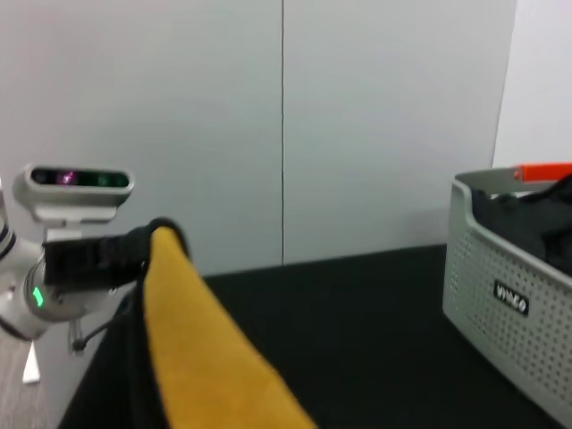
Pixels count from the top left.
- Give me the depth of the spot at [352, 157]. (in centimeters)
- approximately 89.4cm
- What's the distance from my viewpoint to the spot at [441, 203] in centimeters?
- approximately 97.8cm
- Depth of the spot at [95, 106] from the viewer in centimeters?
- approximately 74.9cm
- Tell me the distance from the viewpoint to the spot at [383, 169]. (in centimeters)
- approximately 91.9cm
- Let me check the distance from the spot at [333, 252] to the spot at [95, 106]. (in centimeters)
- approximately 44.8cm
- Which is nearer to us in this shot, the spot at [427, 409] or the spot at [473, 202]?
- the spot at [427, 409]
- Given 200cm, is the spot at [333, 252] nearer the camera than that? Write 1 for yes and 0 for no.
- 1
